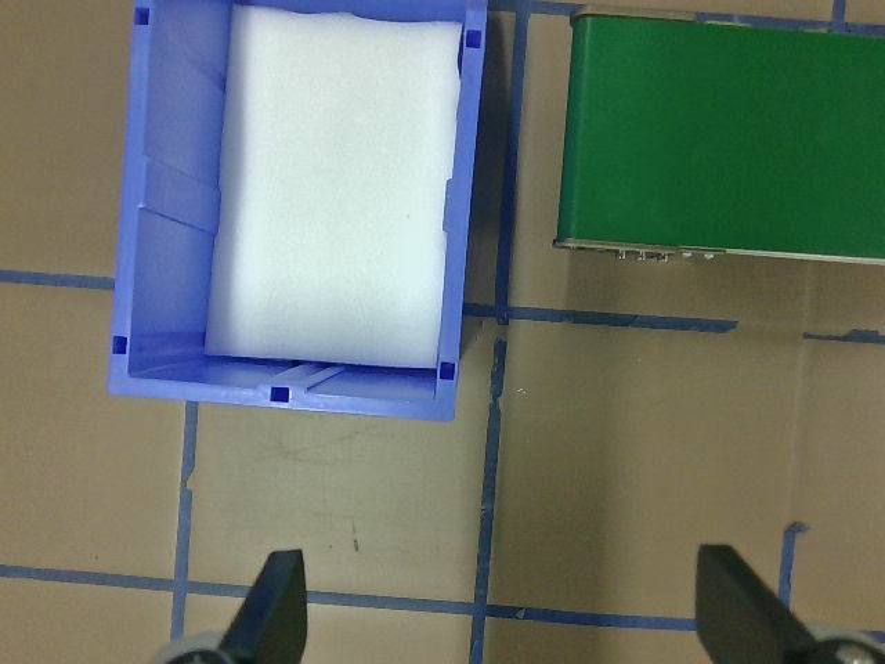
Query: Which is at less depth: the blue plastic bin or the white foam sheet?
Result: blue plastic bin
